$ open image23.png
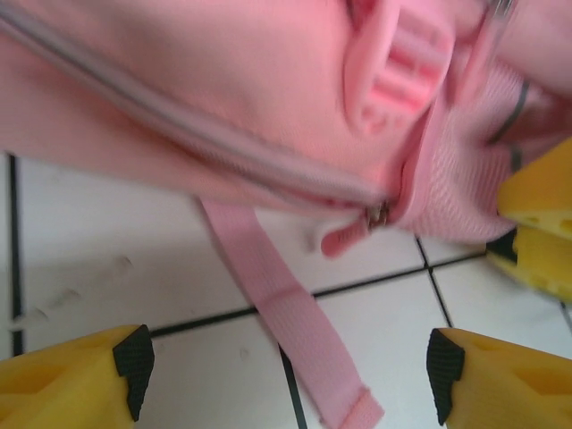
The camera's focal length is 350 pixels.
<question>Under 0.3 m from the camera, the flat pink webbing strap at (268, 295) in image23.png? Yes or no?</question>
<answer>yes</answer>
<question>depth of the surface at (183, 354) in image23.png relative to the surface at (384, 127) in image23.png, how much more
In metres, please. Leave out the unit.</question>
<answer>0.03</answer>
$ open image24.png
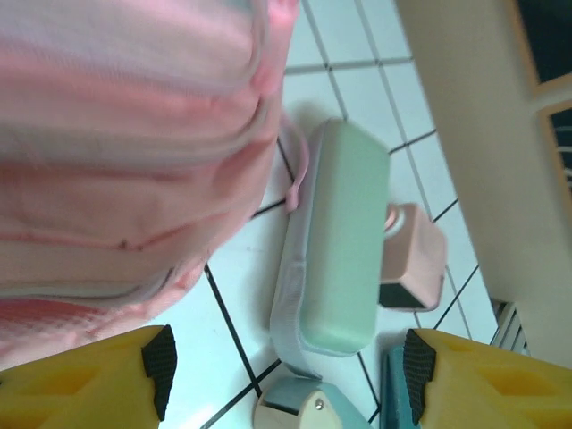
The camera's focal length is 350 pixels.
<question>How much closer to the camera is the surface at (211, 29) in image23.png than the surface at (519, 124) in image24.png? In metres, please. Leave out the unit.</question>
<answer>0.40</answer>
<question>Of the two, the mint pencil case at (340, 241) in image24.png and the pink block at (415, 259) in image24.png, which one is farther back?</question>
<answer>pink block</answer>
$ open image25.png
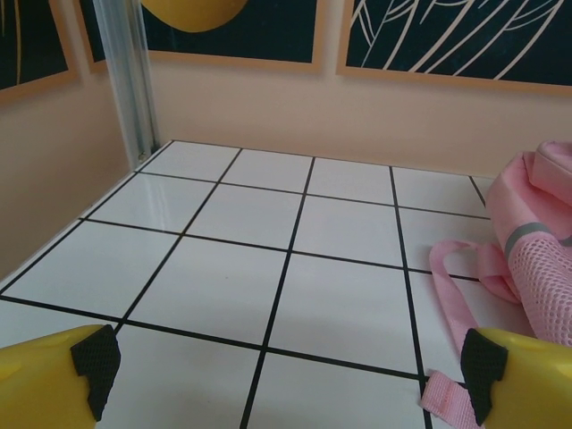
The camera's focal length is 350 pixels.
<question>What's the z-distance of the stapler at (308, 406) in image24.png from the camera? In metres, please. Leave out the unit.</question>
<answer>0.21</answer>
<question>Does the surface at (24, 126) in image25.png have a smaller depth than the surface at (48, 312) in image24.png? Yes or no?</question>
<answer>no</answer>
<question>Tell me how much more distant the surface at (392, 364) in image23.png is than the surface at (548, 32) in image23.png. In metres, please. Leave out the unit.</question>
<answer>0.05</answer>
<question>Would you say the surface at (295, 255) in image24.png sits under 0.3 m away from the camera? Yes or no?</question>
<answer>yes</answer>
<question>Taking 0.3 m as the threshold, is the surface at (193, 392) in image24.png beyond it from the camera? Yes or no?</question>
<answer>no</answer>
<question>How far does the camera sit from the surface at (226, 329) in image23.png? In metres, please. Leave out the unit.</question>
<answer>0.15</answer>
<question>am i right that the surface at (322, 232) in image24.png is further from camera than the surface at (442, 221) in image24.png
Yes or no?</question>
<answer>no</answer>
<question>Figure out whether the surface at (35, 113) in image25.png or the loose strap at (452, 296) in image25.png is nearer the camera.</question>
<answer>loose strap at (452, 296) in image25.png</answer>
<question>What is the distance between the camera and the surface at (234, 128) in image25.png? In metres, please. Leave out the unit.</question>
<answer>0.49</answer>
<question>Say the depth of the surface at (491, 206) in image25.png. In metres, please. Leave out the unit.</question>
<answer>0.28</answer>
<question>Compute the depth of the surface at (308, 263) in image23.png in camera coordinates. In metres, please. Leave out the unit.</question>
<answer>0.18</answer>
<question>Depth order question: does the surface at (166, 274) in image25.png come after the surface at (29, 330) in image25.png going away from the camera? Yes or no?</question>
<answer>yes</answer>
